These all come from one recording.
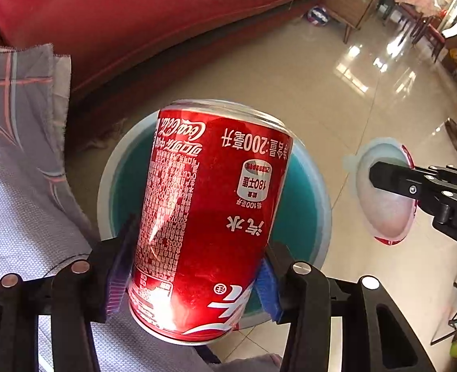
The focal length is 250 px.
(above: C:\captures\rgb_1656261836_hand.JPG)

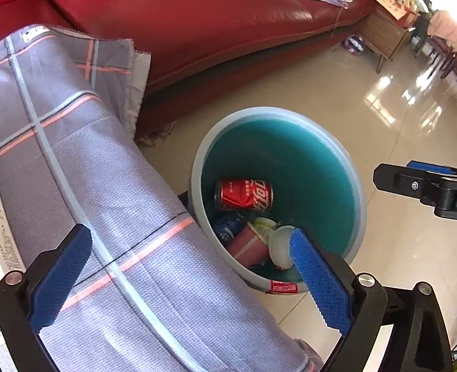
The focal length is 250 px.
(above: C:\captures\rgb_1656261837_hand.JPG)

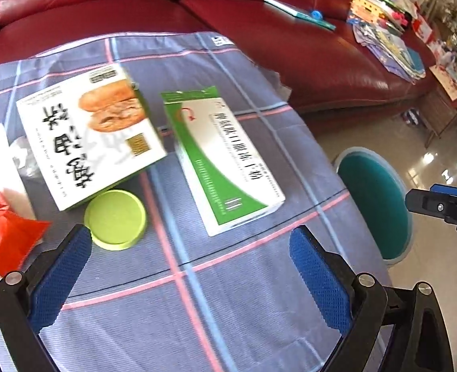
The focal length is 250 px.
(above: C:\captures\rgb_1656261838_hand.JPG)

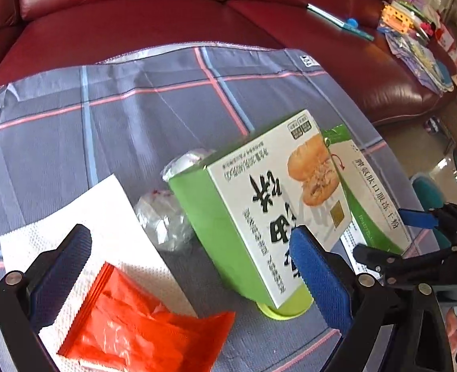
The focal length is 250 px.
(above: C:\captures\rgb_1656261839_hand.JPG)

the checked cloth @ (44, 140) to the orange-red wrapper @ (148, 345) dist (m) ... 0.218
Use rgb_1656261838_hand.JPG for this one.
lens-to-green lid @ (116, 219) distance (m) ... 0.198
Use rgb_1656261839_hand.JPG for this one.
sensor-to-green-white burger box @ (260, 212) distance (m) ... 0.131
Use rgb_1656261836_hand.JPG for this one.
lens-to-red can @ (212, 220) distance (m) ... 0.082
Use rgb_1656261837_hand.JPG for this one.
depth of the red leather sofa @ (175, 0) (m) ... 0.440
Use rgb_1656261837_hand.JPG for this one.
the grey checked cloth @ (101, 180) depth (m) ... 0.170
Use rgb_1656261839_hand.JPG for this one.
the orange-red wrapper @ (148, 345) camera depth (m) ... 0.119
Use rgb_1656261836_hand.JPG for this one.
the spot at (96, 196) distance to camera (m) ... 0.586
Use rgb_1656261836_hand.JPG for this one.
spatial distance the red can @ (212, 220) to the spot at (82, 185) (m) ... 0.633
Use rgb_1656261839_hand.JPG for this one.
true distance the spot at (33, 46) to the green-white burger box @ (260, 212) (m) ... 0.581
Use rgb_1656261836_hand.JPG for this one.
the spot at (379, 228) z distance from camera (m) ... 0.141
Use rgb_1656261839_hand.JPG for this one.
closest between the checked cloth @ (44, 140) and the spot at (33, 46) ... checked cloth @ (44, 140)
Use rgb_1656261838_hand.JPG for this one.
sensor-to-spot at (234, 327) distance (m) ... 0.190
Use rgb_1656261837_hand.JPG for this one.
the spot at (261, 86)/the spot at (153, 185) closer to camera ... spot at (153, 185)
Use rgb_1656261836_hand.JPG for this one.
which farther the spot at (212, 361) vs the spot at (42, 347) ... spot at (212, 361)
